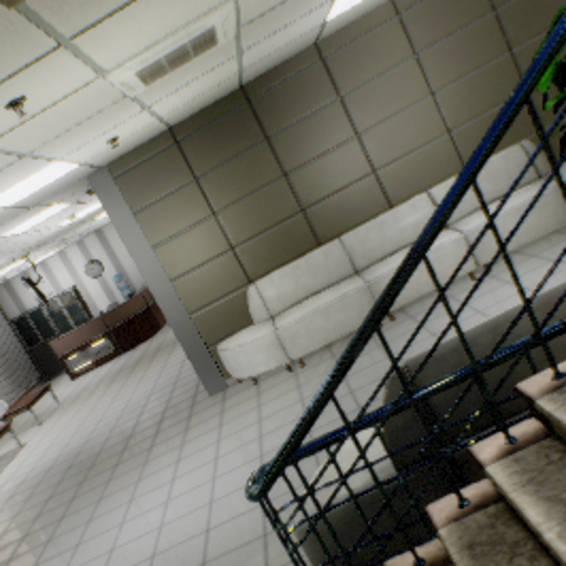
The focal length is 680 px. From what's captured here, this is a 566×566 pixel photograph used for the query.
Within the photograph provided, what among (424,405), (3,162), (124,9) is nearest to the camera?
(424,405)

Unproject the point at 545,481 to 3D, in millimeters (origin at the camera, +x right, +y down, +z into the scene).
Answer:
(968, 756, 2556)

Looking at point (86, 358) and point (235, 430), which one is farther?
point (86, 358)

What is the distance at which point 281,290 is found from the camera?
8.77 metres

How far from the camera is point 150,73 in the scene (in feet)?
16.9

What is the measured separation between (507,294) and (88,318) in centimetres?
1554

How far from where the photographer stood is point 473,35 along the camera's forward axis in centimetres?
875

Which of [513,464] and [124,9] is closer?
[513,464]

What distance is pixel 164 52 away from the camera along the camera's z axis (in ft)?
15.8

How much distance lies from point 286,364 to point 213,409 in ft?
3.56

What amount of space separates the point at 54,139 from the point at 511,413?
427cm

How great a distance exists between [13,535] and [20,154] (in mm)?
4499

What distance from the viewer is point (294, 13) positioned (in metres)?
6.33

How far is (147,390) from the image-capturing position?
38.1 ft

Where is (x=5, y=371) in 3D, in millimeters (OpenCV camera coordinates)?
(-7900, 2548, 18469)

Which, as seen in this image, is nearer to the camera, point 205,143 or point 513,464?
point 513,464

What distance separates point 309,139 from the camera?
8784mm

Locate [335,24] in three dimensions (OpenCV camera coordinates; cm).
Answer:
(53, -281, 810)

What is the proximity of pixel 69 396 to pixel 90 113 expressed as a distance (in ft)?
37.0

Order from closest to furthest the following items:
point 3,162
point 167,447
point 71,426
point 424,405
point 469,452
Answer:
point 469,452 → point 424,405 → point 3,162 → point 167,447 → point 71,426

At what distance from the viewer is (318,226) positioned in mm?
8926

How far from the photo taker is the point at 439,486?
10.9ft

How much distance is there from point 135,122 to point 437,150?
3860mm
